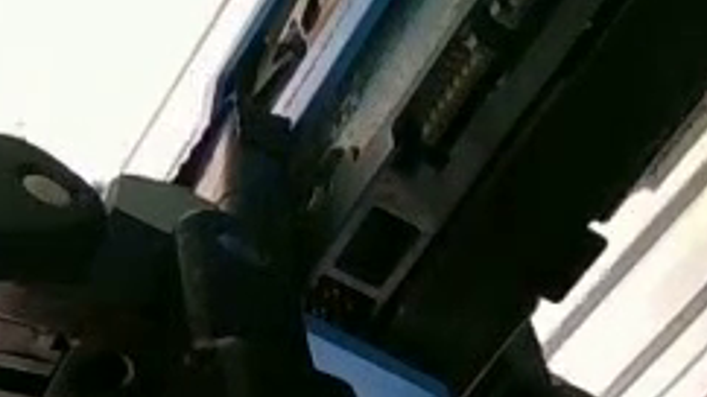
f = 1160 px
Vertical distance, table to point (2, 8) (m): 0.00
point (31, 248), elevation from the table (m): 0.33
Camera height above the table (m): 0.42
